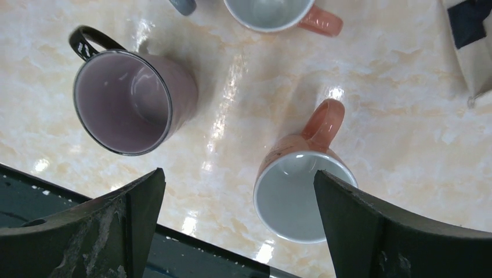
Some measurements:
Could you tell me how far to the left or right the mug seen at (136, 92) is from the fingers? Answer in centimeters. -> 12.2 cm left
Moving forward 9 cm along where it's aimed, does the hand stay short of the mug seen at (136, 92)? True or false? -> true
